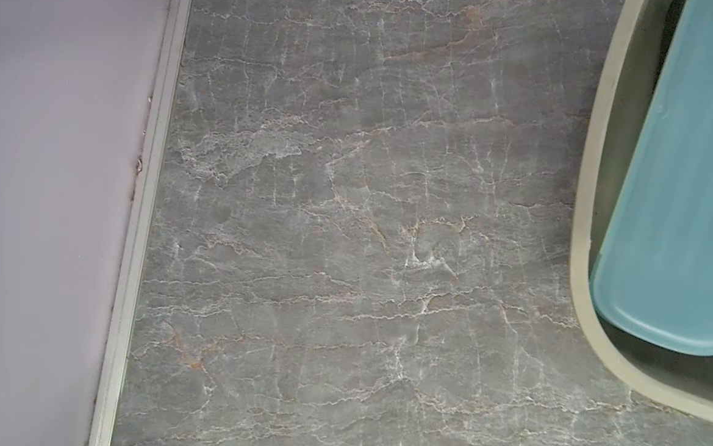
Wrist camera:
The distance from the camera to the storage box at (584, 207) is 0.188 meters.
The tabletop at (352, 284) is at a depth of 0.293 meters.
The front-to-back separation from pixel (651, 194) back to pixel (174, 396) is 0.138 meters.
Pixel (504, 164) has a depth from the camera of 0.268 meters.
